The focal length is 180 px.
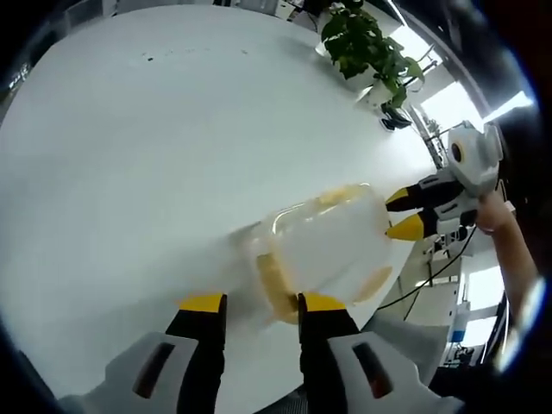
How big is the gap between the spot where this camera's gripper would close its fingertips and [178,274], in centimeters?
9.3

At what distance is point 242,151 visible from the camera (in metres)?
0.223

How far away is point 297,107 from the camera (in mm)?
302

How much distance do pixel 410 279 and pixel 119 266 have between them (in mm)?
2849

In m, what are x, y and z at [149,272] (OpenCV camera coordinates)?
(-0.117, 0.061, 0.140)

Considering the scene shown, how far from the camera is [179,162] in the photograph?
183 millimetres

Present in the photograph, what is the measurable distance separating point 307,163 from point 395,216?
10.87 inches

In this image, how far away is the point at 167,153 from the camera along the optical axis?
0.179 m

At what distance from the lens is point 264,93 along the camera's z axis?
27.5 centimetres

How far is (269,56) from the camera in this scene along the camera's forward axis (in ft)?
1.088

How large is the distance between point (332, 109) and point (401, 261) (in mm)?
396

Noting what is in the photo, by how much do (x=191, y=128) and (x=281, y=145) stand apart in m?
0.129

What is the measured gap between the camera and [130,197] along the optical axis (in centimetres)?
14.9

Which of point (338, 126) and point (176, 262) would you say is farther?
point (338, 126)

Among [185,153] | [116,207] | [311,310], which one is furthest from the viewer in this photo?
[185,153]

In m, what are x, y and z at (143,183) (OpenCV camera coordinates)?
(-0.136, -0.028, 0.159)

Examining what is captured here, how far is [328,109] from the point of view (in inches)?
13.92

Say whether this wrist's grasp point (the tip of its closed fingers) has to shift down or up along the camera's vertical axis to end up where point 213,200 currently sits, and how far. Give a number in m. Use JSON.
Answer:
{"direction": "up", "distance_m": 0.060}

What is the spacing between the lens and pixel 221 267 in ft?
0.574

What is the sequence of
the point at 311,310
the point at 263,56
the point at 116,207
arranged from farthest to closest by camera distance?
the point at 263,56
the point at 116,207
the point at 311,310

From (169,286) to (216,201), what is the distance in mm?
103

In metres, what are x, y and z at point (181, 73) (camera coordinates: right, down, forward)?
(-0.150, -0.226, 0.213)

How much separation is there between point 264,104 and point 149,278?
290 mm

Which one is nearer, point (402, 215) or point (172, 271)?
point (172, 271)

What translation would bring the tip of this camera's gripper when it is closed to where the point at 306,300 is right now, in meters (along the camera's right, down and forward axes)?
(0.024, 0.005, -0.025)

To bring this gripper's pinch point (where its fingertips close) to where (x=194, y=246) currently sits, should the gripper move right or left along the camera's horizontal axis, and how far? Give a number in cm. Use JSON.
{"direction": "left", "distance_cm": 7.4}
